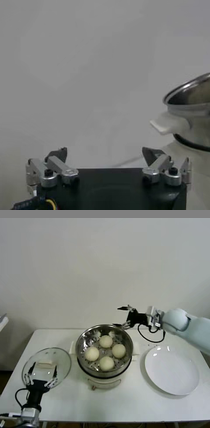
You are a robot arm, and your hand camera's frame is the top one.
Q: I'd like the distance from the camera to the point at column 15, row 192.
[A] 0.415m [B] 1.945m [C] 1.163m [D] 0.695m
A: D
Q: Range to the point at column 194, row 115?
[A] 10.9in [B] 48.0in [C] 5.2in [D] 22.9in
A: A
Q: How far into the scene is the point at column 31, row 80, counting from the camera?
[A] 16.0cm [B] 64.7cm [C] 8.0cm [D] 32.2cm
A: B
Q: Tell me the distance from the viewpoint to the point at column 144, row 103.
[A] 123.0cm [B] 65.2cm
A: B
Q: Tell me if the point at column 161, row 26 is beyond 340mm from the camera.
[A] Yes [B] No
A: A
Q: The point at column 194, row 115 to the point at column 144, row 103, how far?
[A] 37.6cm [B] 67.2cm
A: A
